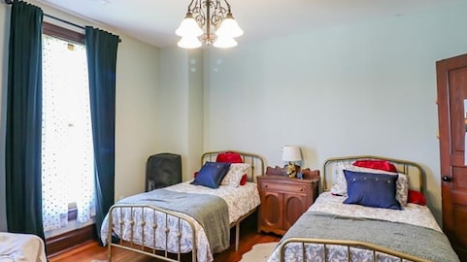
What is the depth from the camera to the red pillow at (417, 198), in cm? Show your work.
Opposite edges: (407, 198), (426, 198)
Real span across the view ≈ 19.2 cm
Apparent span = 426 − 407 = 19 px
Focal length ≈ 310 px
Distance from the camera = focal length × real span / apparent span = 310 × 19.2 / 19 = 313.3 cm
